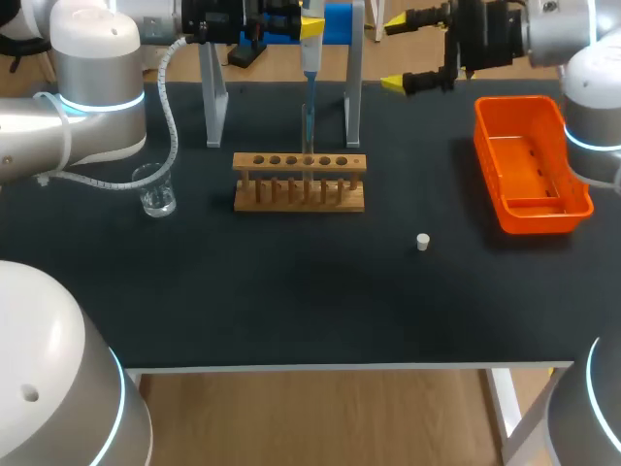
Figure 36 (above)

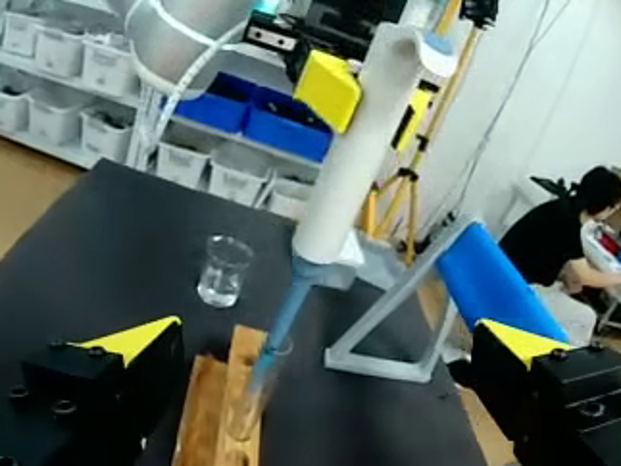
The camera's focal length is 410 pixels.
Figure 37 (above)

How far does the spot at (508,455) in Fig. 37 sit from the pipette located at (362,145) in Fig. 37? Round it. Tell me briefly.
Estimated: 1.8 metres.

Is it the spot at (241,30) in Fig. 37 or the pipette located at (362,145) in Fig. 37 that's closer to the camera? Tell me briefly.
That would be the pipette located at (362,145) in Fig. 37.

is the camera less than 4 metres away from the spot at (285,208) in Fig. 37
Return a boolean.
true

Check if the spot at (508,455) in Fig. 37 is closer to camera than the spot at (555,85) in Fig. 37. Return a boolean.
true

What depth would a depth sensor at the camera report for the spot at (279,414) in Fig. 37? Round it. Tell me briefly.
About 0.4 metres from the camera.

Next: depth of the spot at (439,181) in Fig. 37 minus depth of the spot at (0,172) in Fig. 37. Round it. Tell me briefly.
Around 0.9 metres deeper.

